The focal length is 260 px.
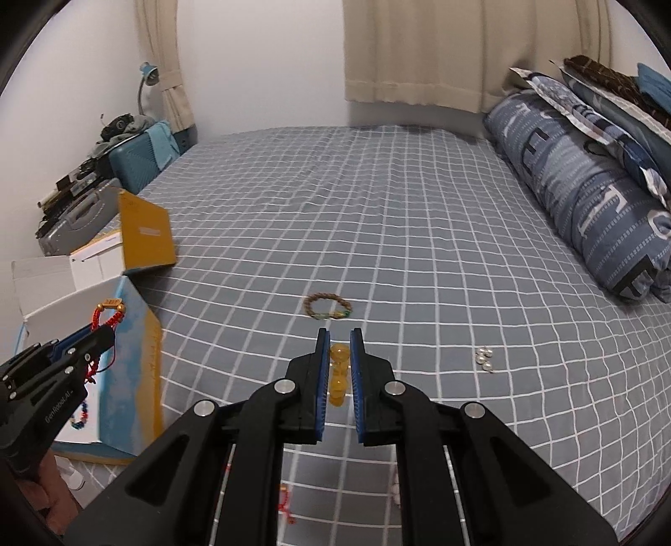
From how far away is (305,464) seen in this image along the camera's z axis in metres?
0.210

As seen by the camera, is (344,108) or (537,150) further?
(344,108)

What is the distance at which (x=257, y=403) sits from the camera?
0.208 ft

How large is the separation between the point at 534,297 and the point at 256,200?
67.9 centimetres

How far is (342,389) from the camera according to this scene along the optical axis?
0.105 metres

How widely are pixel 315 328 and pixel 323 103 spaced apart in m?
1.004

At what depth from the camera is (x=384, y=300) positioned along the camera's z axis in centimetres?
37.4

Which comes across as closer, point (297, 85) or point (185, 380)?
point (185, 380)

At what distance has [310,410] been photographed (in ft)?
0.218

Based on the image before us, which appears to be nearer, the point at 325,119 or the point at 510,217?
the point at 510,217

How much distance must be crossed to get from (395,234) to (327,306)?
0.228 meters

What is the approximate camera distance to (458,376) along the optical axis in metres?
0.273

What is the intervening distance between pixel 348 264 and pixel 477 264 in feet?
0.778

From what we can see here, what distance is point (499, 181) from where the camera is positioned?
2.258 feet

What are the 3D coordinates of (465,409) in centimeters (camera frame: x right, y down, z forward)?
(3.5, 3.9, 6.0)

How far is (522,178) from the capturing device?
2.214 feet

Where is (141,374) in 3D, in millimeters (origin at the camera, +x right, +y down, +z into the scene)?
(-254, 128, 233)

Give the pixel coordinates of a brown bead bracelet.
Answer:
(327, 307)

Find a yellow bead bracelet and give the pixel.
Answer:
(339, 378)

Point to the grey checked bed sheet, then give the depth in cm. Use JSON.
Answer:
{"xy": [336, 210], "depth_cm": 58.9}
